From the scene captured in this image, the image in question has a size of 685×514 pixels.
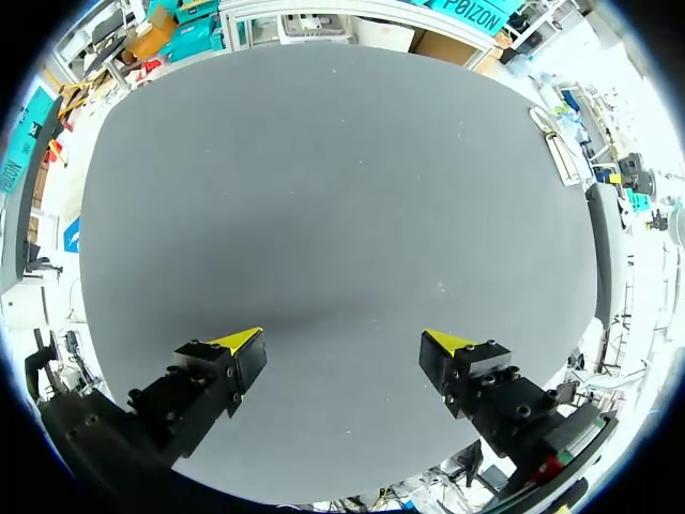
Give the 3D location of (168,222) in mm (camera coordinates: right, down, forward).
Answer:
(-187, -35, 191)

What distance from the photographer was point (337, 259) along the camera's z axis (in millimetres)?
220

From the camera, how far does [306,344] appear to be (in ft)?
0.681

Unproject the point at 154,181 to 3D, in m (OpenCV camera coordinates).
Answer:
(-0.222, -0.087, 0.190)

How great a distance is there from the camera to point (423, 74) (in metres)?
0.275

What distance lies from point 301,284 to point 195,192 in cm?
15.2

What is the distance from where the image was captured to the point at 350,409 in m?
0.208

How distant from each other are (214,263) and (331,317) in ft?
0.416

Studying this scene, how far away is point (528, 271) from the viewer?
10.74 inches

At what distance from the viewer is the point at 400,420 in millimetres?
216

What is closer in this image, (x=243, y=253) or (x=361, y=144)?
(x=243, y=253)

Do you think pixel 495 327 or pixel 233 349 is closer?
pixel 233 349

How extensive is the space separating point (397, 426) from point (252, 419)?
0.173 meters

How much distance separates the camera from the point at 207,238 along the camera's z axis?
0.652 ft

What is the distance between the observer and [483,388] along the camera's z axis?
0.178 feet

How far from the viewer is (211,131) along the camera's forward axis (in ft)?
0.679

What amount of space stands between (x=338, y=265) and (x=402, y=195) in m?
0.106

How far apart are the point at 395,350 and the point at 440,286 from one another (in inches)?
3.44

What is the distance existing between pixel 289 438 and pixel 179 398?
0.742 feet

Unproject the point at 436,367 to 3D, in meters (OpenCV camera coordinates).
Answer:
(0.043, 0.051, 0.087)

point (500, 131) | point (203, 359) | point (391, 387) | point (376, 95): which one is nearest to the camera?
point (203, 359)

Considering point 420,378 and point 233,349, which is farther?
point 420,378

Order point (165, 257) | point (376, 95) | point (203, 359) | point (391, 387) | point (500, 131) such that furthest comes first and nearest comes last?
point (500, 131) > point (376, 95) > point (391, 387) > point (165, 257) > point (203, 359)
